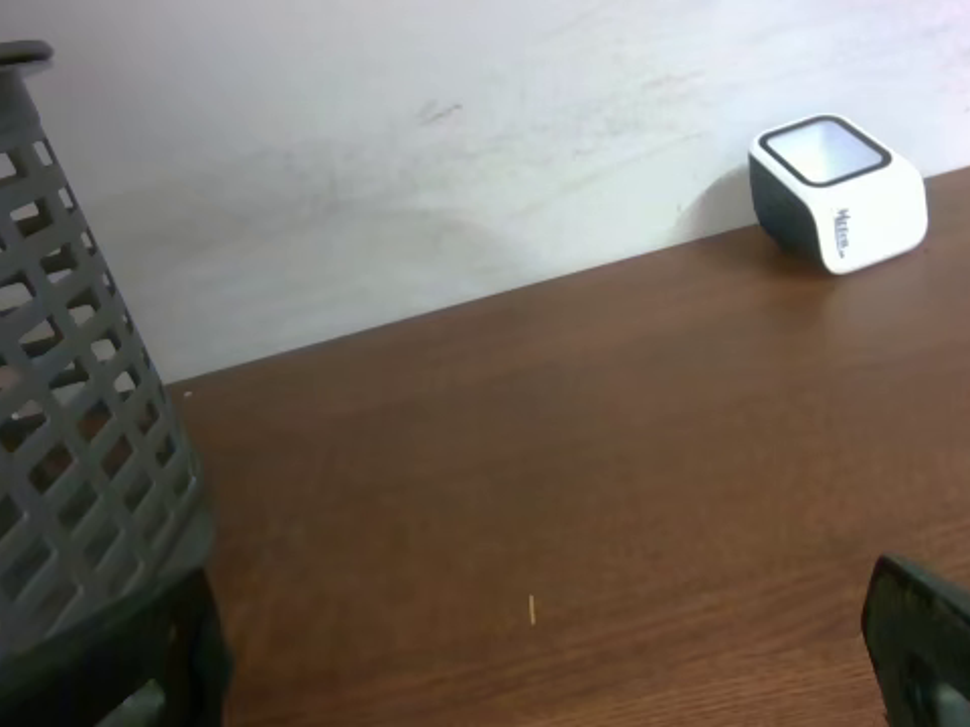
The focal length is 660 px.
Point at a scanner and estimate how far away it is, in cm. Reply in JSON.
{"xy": [837, 192], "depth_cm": 47.1}
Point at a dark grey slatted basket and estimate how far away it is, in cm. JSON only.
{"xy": [19, 346], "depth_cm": 27.8}
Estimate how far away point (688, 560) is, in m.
0.305
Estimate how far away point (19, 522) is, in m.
0.264
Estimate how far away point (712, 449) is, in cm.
36.6
